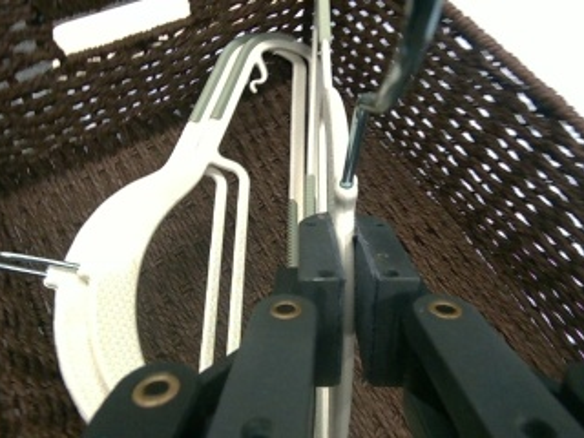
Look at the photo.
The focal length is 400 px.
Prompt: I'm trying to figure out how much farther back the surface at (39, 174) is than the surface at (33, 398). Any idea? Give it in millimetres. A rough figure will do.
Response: 90 millimetres

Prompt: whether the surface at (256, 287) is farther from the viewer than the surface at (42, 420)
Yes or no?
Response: yes

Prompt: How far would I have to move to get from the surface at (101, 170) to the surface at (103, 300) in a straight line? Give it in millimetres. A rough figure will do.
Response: 137 millimetres

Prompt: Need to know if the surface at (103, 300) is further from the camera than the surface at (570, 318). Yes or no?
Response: no

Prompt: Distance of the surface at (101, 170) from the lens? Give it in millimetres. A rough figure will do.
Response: 272 millimetres

